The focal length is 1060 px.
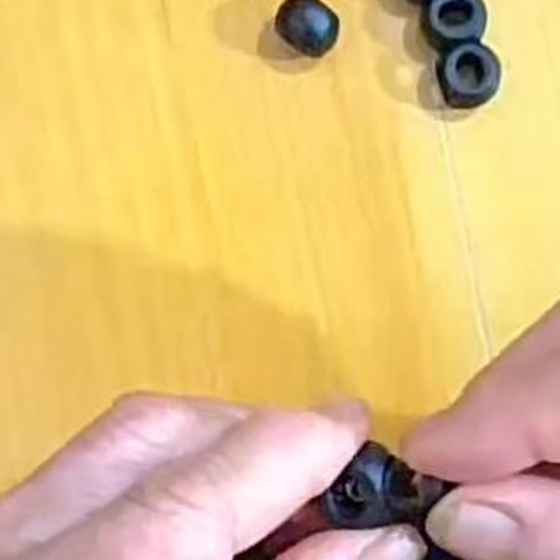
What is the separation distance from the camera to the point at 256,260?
0.305 metres

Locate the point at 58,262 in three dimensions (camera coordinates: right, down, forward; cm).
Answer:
(-6.5, -0.5, 31.0)

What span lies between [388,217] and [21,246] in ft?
0.353

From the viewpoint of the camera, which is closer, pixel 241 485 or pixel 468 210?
pixel 241 485

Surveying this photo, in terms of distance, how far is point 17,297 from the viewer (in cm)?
30.9

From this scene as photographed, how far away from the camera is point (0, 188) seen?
0.312 meters

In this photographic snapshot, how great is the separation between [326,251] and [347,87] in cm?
4.7

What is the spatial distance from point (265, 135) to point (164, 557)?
166 millimetres

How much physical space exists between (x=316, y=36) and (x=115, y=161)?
68 millimetres

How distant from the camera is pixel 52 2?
0.313 m

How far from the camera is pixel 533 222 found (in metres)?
0.300

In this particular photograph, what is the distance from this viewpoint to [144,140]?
310 mm

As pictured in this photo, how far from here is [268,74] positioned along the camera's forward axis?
308mm

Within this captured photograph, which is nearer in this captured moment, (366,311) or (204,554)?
(204,554)

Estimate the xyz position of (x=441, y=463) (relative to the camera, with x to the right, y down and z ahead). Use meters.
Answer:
(0.028, 0.032, 0.184)

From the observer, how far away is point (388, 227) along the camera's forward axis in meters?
0.301

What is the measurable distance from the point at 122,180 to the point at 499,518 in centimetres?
16.8

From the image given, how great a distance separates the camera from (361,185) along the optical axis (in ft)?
0.995

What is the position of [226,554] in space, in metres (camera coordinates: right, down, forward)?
(-0.009, 0.045, 0.173)

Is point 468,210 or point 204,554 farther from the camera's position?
point 468,210

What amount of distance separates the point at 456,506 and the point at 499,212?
0.133m
